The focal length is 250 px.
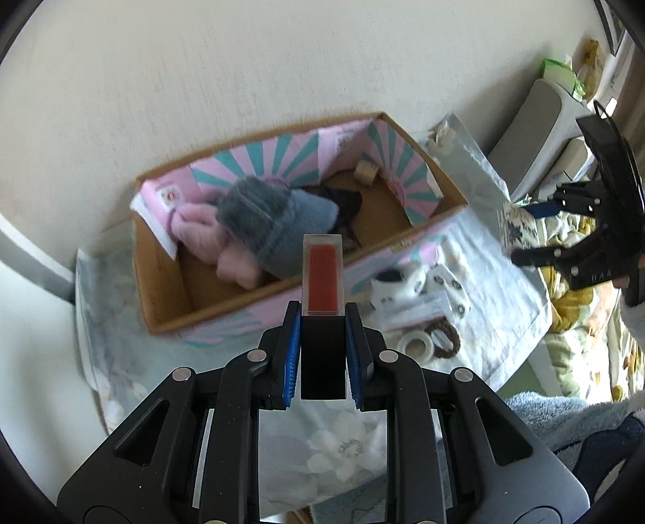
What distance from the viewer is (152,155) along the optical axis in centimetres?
19.4

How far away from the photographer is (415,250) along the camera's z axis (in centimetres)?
25.3

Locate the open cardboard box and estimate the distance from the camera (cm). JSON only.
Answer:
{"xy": [169, 290], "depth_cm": 21.3}

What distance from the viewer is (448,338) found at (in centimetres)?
25.2

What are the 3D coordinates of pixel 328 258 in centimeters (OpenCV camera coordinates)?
(0.4, -0.1, 12.6)

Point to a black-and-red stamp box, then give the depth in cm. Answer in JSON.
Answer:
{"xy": [323, 282], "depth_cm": 11.7}

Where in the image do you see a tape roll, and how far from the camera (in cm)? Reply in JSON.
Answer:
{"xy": [415, 345], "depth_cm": 25.5}

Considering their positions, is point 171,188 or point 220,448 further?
point 171,188

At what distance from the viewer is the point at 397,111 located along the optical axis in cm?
26.9

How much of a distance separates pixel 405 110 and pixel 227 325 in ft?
1.069

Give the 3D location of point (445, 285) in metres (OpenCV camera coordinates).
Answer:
(0.149, 0.029, 0.268)

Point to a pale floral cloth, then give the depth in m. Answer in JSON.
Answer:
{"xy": [343, 443], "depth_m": 0.210}

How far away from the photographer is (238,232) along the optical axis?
0.223 m

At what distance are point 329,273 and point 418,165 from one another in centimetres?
21.7

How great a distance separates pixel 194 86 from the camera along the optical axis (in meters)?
0.162

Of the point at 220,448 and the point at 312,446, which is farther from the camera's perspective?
the point at 312,446

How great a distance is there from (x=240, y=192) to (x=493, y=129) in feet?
1.603

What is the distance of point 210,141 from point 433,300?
29.8cm

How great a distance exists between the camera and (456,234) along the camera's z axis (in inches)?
13.35

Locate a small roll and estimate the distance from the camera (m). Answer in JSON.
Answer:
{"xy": [366, 173], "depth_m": 0.321}

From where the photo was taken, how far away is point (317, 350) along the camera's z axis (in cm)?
10.3

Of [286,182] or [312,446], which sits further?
[286,182]

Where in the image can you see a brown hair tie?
(444, 337)
